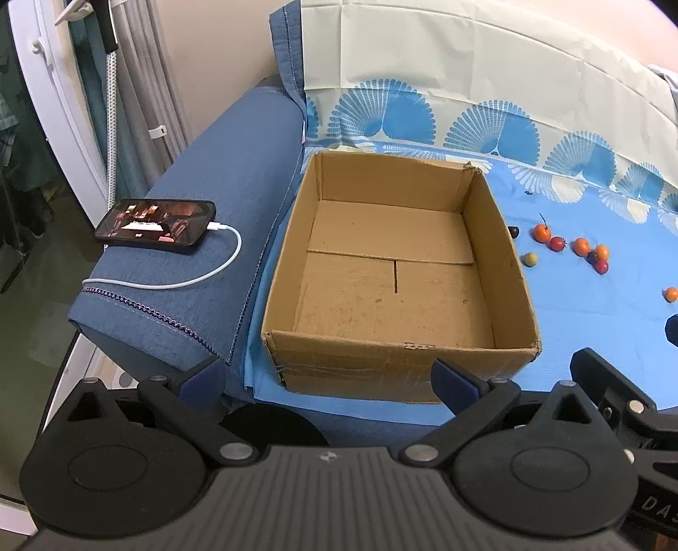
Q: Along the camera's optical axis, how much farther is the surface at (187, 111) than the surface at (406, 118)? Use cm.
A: ~23.8 cm
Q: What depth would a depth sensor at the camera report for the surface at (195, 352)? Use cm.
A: ~28.9 cm
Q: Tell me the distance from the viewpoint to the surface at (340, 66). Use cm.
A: ~59.0 cm
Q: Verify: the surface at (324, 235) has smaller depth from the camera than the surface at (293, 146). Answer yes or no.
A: yes
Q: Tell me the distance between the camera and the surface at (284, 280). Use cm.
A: ~35.6 cm
